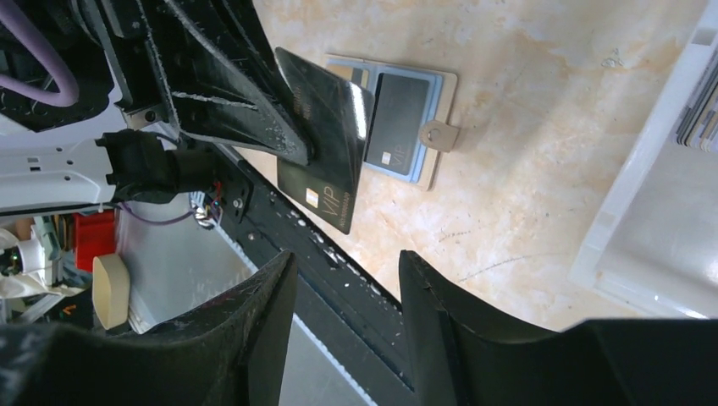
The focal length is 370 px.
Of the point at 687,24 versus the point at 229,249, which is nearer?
the point at 687,24

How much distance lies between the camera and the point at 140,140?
45.4cm

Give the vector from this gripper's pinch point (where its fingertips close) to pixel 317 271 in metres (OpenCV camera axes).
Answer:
(-0.046, 0.060, 0.294)

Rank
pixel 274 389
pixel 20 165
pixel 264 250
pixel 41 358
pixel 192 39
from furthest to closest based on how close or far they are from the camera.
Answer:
pixel 264 250
pixel 20 165
pixel 192 39
pixel 274 389
pixel 41 358

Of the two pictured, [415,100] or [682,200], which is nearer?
[682,200]

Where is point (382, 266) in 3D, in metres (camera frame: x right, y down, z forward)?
(0.024, 0.063, 0.384)

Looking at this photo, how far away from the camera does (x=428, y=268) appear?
119 mm

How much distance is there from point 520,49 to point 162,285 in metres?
0.746

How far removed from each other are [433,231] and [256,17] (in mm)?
233

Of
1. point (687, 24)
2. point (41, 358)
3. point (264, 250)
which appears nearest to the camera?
point (41, 358)

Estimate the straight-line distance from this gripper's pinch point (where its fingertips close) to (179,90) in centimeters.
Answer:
12.3

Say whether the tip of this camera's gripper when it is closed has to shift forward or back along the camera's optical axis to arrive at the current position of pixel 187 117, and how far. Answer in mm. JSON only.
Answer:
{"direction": "forward", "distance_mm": 44}

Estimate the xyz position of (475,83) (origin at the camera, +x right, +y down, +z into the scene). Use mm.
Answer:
(95, -100, 297)

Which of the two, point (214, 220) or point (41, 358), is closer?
point (41, 358)

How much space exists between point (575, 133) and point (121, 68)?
0.282 meters

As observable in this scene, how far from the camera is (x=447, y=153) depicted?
0.322m

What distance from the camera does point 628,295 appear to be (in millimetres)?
220

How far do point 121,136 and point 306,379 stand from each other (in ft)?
1.262

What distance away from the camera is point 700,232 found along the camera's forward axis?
22.3cm

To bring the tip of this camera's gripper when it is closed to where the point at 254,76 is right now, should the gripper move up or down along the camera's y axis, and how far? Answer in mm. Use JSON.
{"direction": "up", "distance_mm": 80}

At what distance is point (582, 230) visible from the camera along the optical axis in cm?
26.4

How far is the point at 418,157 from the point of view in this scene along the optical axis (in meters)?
0.333

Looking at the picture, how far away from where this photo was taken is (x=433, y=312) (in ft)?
0.284

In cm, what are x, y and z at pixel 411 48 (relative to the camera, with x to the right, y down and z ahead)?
(4.7, -14.1, 32.8)

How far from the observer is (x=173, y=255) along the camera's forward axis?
0.677 m

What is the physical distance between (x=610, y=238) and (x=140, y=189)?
47.4 cm

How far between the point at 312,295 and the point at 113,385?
0.419m
